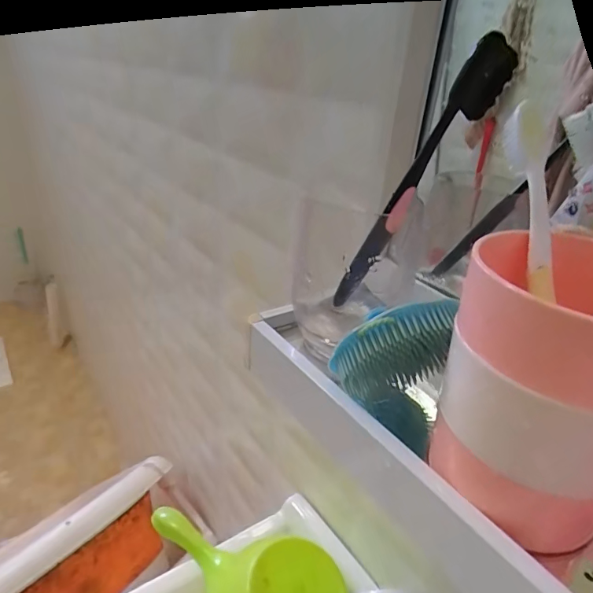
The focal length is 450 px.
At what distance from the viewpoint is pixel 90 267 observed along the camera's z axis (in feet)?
4.020

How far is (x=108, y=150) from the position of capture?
82.4cm

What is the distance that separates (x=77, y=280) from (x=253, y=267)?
3.092 feet

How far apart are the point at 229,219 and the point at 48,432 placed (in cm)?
132.4

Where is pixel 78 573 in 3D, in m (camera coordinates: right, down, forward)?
(-0.337, 0.427, 0.693)

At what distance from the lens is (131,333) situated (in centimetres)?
127.0

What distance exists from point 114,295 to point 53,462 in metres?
0.570

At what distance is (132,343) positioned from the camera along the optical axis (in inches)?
50.89

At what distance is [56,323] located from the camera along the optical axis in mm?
1748

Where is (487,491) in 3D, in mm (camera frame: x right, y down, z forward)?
(78, 80, 183)

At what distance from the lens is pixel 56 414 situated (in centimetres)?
149.5

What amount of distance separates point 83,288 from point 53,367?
530 millimetres

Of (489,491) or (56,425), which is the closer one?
(489,491)

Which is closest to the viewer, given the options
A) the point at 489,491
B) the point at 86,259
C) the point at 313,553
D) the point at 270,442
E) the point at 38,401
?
the point at 489,491

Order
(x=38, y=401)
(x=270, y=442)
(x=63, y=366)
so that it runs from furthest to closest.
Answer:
(x=63, y=366), (x=38, y=401), (x=270, y=442)

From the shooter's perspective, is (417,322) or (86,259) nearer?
(417,322)

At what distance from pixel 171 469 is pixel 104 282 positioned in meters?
0.589

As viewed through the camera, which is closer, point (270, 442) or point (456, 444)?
point (456, 444)

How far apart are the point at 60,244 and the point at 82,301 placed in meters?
0.191

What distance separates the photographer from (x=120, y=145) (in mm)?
771

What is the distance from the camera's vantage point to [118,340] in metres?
1.330

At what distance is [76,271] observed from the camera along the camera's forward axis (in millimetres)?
1314

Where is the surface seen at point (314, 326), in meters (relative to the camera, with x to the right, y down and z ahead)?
(0.012, 0.020, 0.295)
